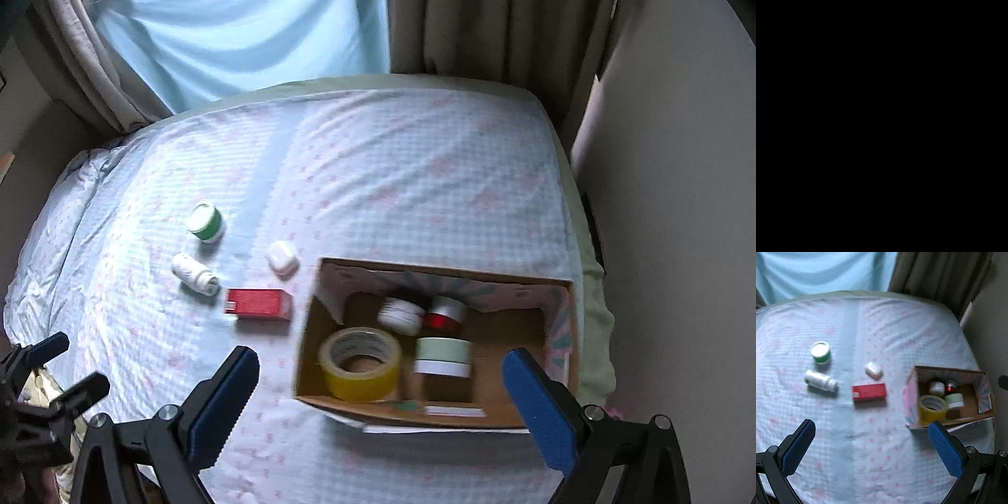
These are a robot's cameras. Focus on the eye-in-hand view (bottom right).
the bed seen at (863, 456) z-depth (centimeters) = 35.6
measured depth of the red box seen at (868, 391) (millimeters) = 409
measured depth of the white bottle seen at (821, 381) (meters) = 0.405
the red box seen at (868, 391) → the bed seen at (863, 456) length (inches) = 7.8
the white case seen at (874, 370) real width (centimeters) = 7.1
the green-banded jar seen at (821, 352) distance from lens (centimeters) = 43.5
